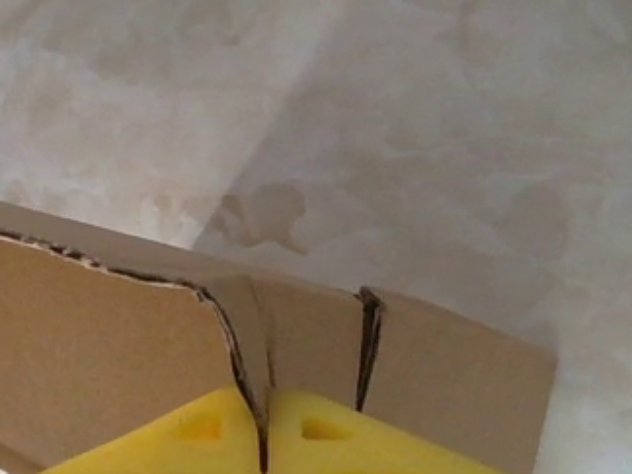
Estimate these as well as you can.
To turn away from the brown cardboard box at pixel (34,336), should the wrist camera pan right or left?
Answer: right
After exchanging the two side halves of this picture, would the left half contain the part of the brown cardboard box at pixel (34,336)?
Answer: no
